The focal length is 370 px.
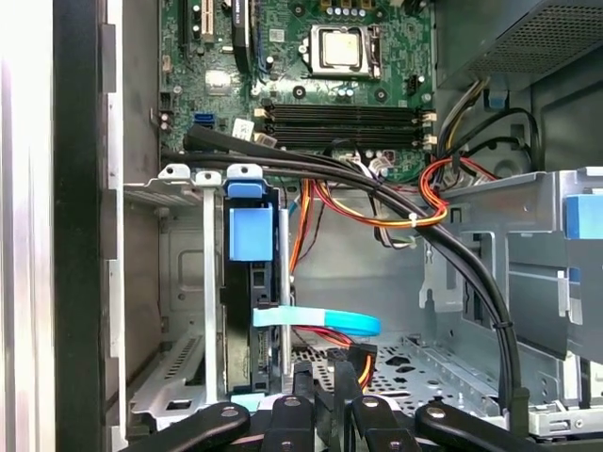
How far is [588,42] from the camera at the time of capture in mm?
274

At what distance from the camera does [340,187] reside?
345 mm

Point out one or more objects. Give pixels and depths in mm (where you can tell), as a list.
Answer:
- pale blue data cable (320, 321)
- disk (237, 330): 189 mm

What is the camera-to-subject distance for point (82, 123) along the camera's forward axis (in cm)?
16.1

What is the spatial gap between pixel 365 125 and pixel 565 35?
0.156 metres

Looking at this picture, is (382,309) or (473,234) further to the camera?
(382,309)

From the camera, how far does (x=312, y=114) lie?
0.325m

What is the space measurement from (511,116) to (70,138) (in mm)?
375

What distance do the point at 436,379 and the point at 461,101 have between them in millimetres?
241

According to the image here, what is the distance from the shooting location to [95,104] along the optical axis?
0.162m

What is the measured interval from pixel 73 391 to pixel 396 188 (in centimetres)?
27.8

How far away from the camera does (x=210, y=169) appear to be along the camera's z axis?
0.265m

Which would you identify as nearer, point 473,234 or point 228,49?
point 473,234

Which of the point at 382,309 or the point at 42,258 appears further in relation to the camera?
the point at 382,309

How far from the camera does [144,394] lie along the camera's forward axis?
200 mm

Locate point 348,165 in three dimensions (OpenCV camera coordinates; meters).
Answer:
(0.035, -0.049, 0.279)

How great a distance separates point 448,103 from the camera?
0.357 metres

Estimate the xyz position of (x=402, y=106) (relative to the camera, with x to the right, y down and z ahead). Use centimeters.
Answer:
(9.2, -11.2, 33.6)
